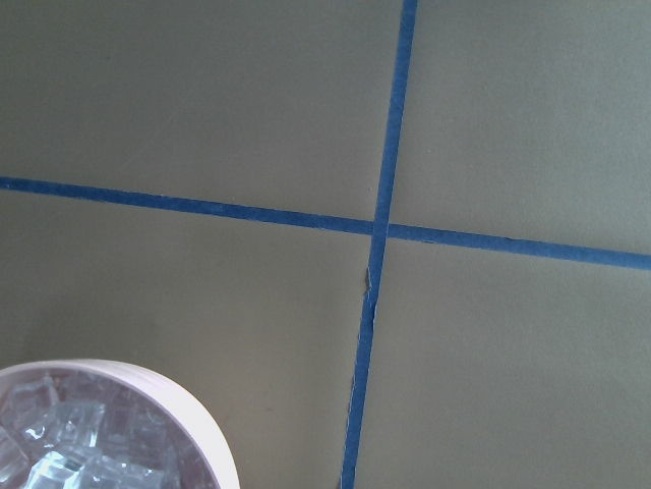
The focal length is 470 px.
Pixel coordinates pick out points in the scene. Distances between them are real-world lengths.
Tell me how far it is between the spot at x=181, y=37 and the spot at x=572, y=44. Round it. 0.28 metres
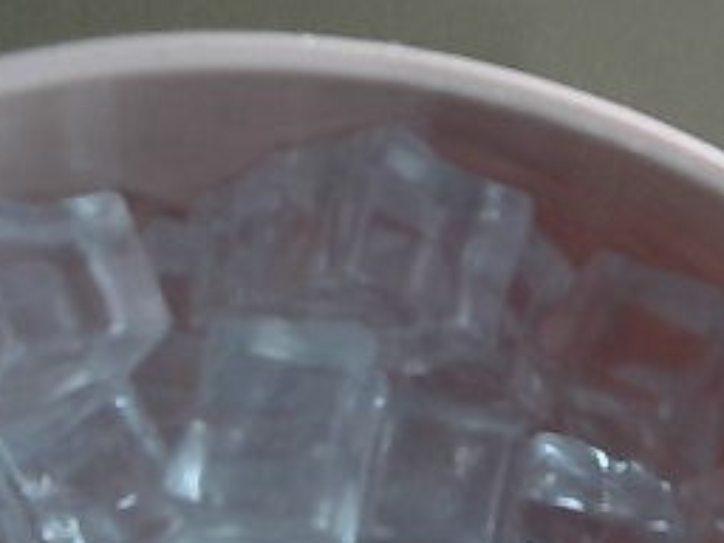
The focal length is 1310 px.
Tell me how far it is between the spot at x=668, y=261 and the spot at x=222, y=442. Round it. 0.06 metres
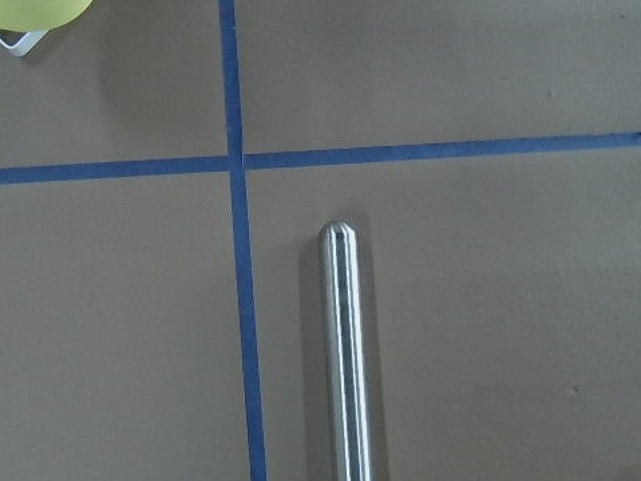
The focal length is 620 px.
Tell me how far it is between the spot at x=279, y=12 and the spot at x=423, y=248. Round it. 0.17 metres
